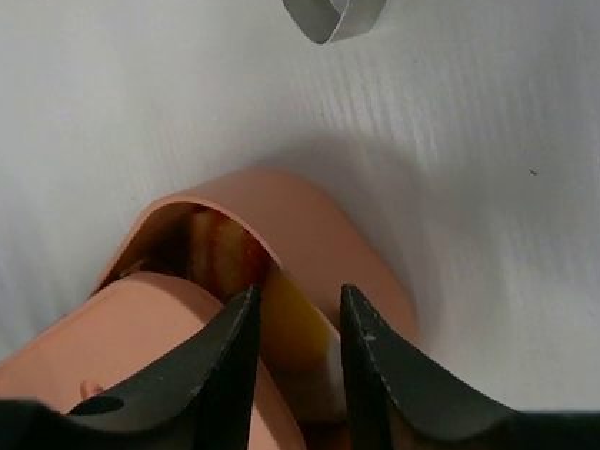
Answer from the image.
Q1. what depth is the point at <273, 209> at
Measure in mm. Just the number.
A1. 167

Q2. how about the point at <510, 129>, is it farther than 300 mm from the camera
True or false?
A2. False.

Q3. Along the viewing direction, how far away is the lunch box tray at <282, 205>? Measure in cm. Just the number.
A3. 17.0

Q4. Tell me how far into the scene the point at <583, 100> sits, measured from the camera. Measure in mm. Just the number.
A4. 135

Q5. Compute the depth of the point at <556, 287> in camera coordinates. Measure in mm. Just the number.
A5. 155

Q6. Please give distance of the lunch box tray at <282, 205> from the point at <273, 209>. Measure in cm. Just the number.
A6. 0.4

